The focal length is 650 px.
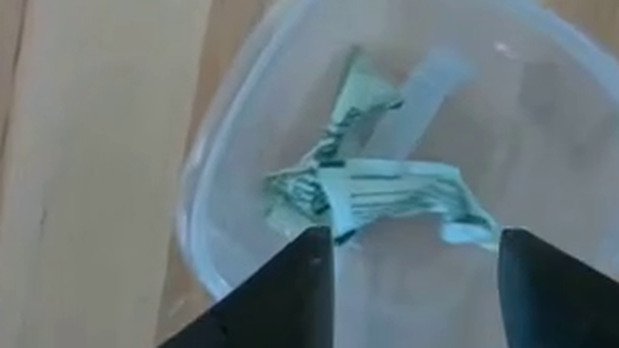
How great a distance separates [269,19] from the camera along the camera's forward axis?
18.9cm

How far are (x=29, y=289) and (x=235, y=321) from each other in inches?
5.19

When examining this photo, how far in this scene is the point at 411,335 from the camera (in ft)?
0.637

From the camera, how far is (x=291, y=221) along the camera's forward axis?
179 mm

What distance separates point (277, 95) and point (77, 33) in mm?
58

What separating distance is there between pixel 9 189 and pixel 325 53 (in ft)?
0.313

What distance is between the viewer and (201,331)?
72 mm

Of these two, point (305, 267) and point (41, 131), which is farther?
point (41, 131)

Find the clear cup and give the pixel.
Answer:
[593, 121]

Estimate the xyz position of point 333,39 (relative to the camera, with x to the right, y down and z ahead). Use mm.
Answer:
(7, -40, 191)

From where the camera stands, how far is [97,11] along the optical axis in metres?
0.183

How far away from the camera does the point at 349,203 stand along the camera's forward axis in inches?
6.77

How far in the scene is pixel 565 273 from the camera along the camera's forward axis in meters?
0.085

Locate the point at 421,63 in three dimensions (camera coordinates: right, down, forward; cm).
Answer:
(3.4, -3.4, 19.4)

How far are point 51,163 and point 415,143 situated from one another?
0.338ft

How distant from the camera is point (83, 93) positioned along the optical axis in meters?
0.184

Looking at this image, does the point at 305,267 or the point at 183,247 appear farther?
the point at 183,247
